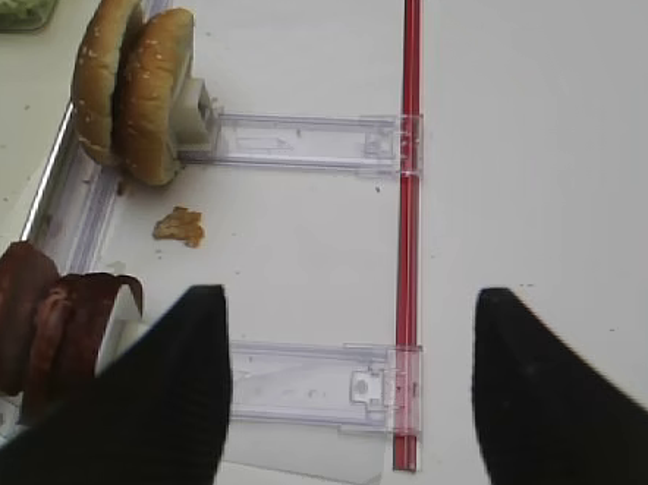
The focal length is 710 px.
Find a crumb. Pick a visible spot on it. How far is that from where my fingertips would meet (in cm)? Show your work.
Where the fingertips would meet: pixel (351, 342), depth ≈ 11.9 cm
Crumb: pixel (181, 224), depth ≈ 37.2 cm
Forward = object depth - fingertip depth = 37.2 - 11.9 = 25.3 cm
Right of the fingertips ≈ -8.9 cm
Down from the fingertips ≈ 0.9 cm
Distance = √(forward² + right² + down²) = √(25.3² + (-8.9)² + 0.9²) = 26.8 cm
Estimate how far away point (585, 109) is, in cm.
41.5
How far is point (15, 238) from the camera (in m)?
0.37
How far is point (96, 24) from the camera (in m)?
0.33
